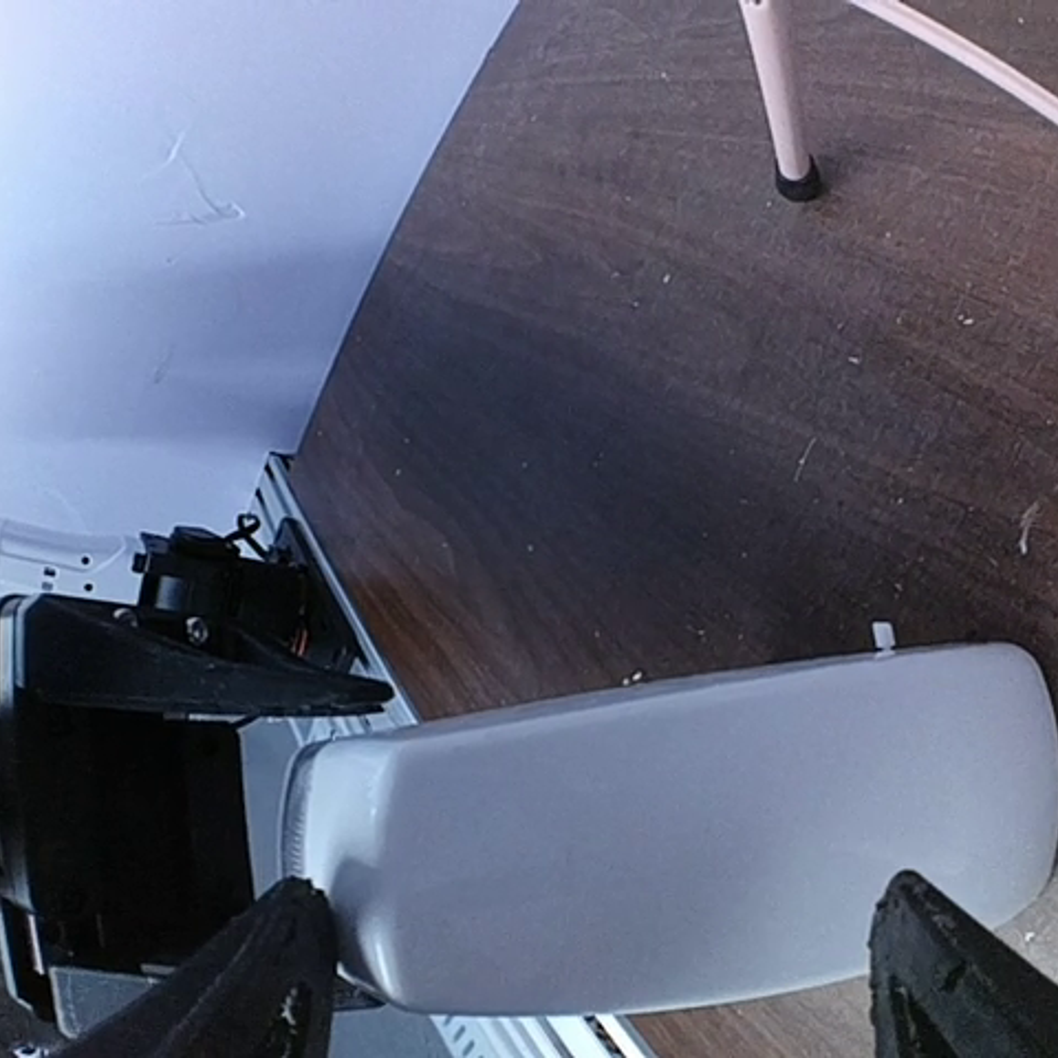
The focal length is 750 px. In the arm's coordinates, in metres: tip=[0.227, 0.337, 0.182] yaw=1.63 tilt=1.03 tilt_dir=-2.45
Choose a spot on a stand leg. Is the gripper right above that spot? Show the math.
Stand leg: pixel (790, 142)
Spot straight below the gripper: (682, 906)
Gap right in the image: about -0.003 m
Gap up in the image: about 0.238 m
Image right, in the arm's axes = (cos(yaw), sin(yaw)) = (cos(1.63), sin(1.63)) = (-0.059, 0.998)
Image up, in the arm's axes = (-sin(yaw), cos(yaw)) = (-0.998, -0.059)
Move = gap right * image right + gap up * image up = -0.003 * (-0.059, 0.998) + 0.238 * (-0.998, -0.059) = (-0.237, -0.017) m
Target = tip + move = (0.227, 0.337) + (-0.237, -0.017) = (-0.010, 0.320) m
Length of the move = sqrt((-0.237)^2 + (-0.017)^2) = 0.238 m
Lined up (within 0.02 m)? 0.238 >= 0.02, so no
